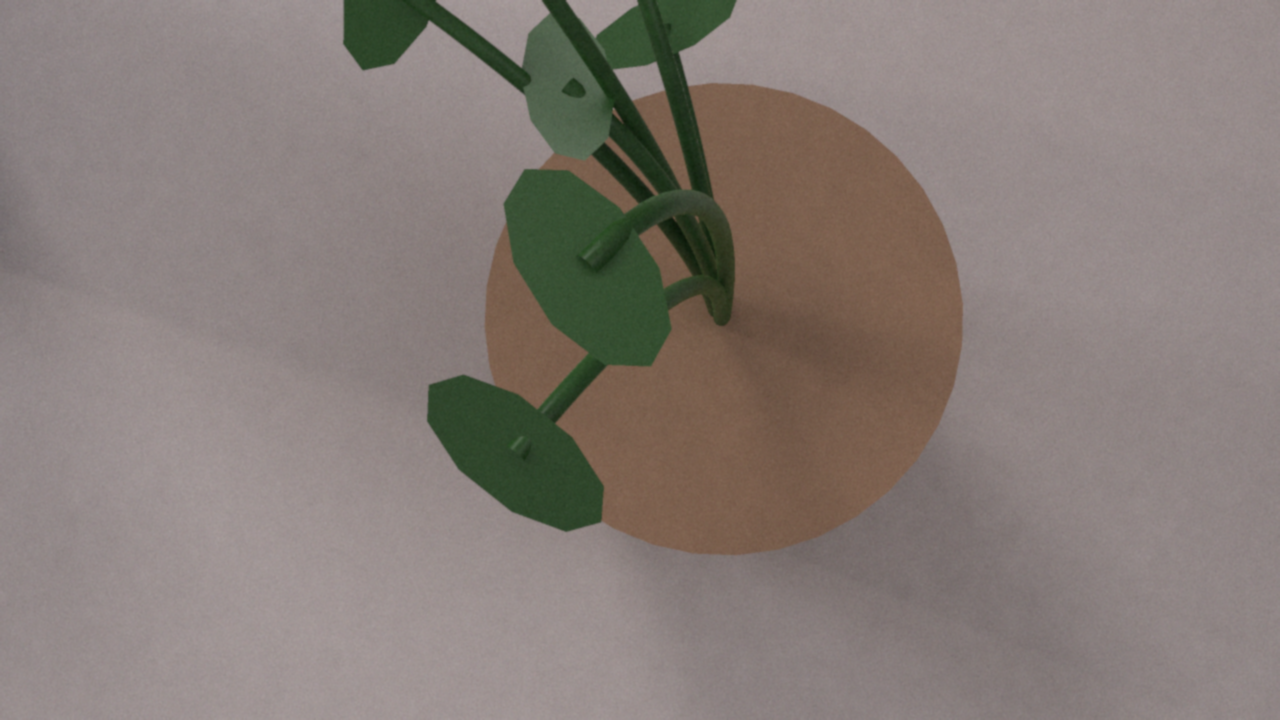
[request] Check which of the surface at <936, 389> and the surface at <924, 459> is farther from the camera.
[reply] The surface at <924, 459>.
[request] Which of the surface at <1246, 391> and the surface at <880, 262> is the camera farther from?
[reply] The surface at <1246, 391>.
[request] distance camera the surface at <701, 99>
Report lengths in centimeters. Roughly is fine. Write numbers in words.
[reply] Fifty-four centimetres.
[request] Taking 70 centimetres as the threshold, is the surface at <561, 483> beyond it from the camera? (yes/no)
[reply] No.
[request] Please report the distance between the lens and the surface at <725, 173>. Report lengths in centimeters. Roughly is fine. Write numbers in words.
[reply] Fifty-four centimetres.
[request] The surface at <561, 483> is how far from the surface at <924, 459> in centimeters? Roughly is fine. Write numbers in words.
[reply] Twenty-nine centimetres.
[request] Let me check the distance from the surface at <936, 389> to the surface at <725, 173>. Report lengths in centimeters. Roughly is fine. Write numbers in words.
[reply] Eight centimetres.
[request] How far is the surface at <701, 99> located from the surface at <880, 262> in centimeters? Roughly is fine. Write numbers in words.
[reply] Six centimetres.
